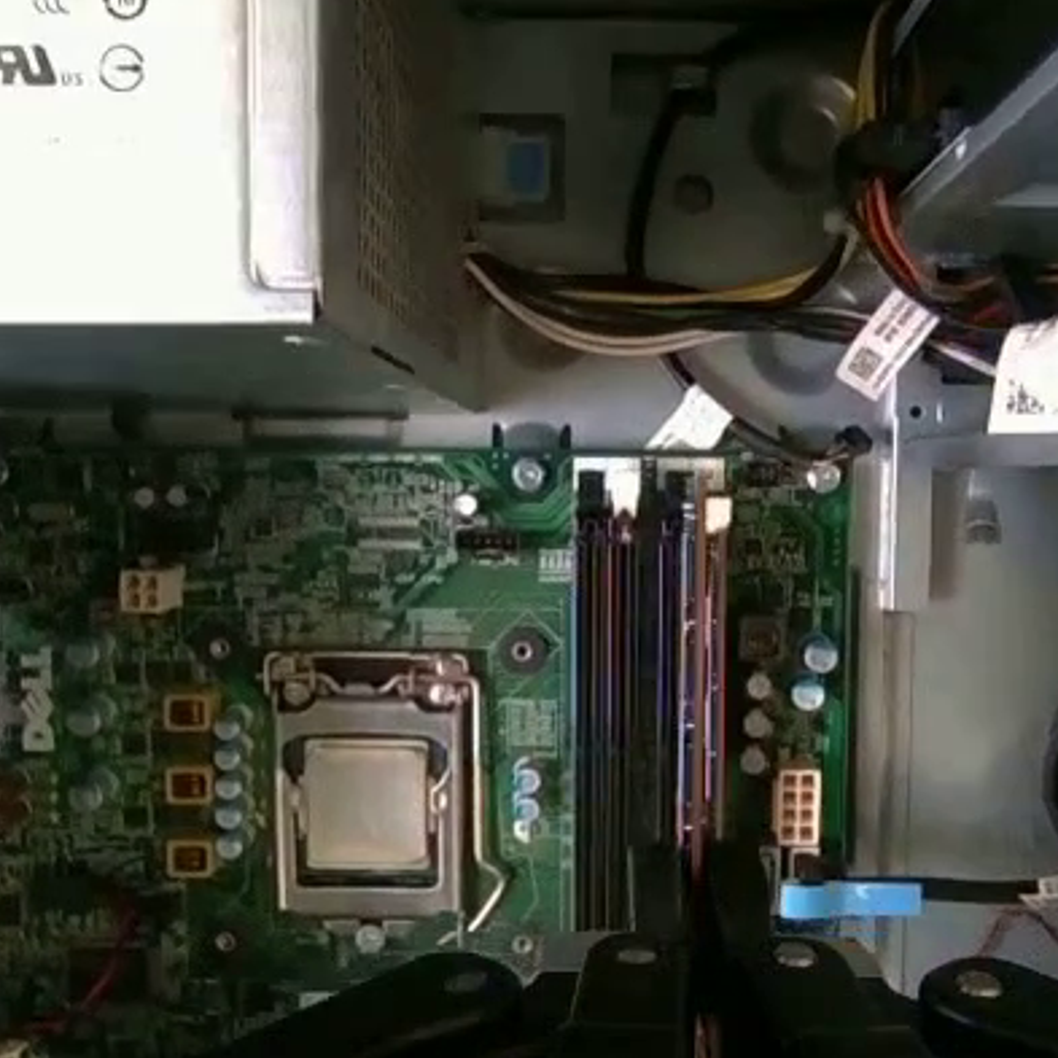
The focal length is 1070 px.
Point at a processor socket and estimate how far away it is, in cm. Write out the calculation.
Position in the image: (378, 725)
Endpoints: (371, 655), (371, 916)
Size in the image = 916 - 655 = 261 px
Actual size ≈ 6.5 cm
Depth = focal length * actual size / size in the image = 1070 * 6.5 / 261 = 26.6 cm
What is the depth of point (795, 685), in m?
0.26
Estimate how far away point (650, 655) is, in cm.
25.7
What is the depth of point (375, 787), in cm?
26.1
